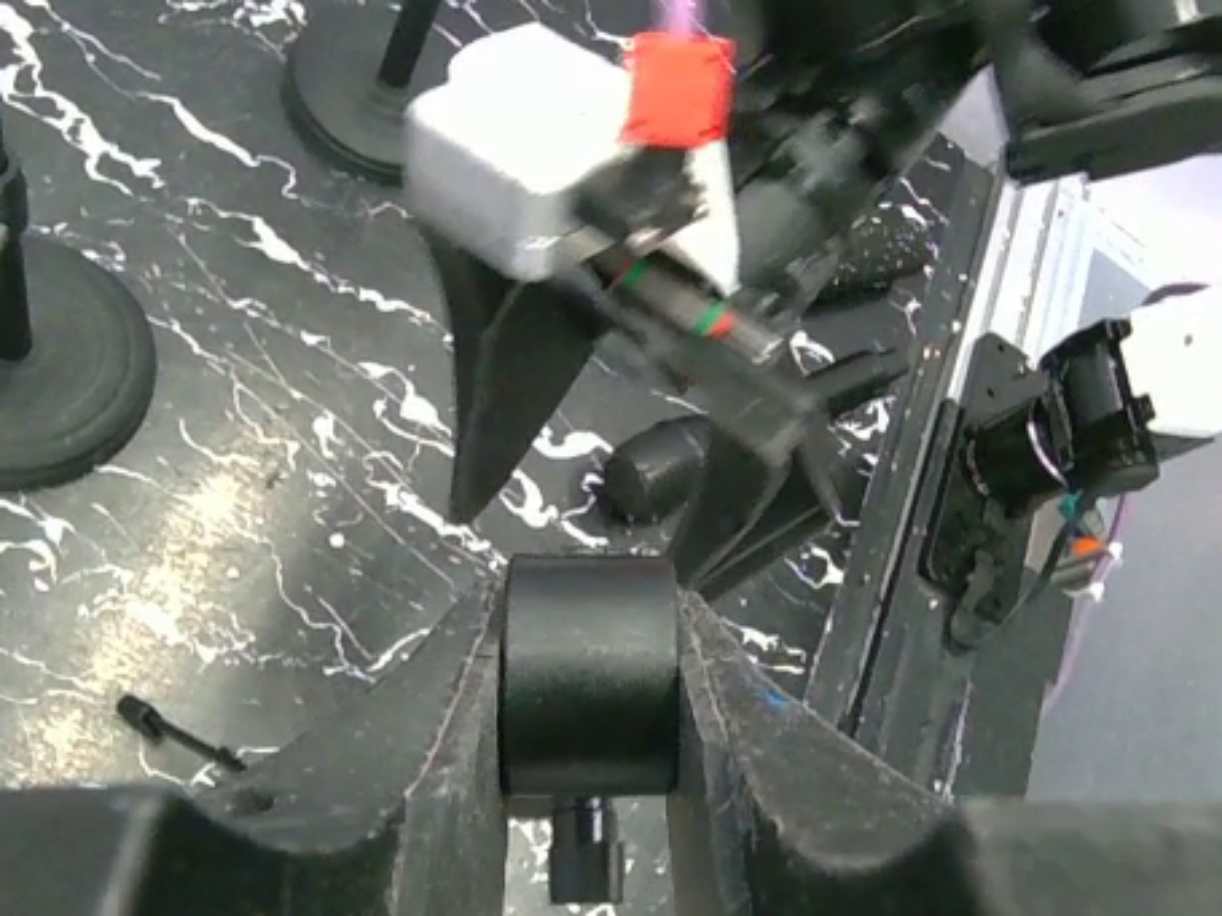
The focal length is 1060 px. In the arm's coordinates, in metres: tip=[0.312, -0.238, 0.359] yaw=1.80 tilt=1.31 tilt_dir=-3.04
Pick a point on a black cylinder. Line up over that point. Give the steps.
Black cylinder: at (589, 699)
Spot straight below the gripper: (590, 609)
Error right in the image ≈ -0.009 m
Error up in the image ≈ -0.017 m
Image right, in the arm's axes = (cos(yaw), sin(yaw)) = (cos(1.80), sin(1.80)) = (-0.227, 0.974)
Image up, in the arm's axes = (-sin(yaw), cos(yaw)) = (-0.974, -0.227)
Move = error right × image right + error up × image up = -0.009 × (-0.227, 0.974) + (-0.017) × (-0.974, -0.227) = (0.019, -0.005) m
New position = tip + move = (0.312, -0.238) + (0.019, -0.005) = (0.331, -0.243) m
Distance to move = √(0.019² + (-0.005)²) = 0.01965 m
Already lined up (within 0.02 m)? 0.01965 < 0.02, so yes
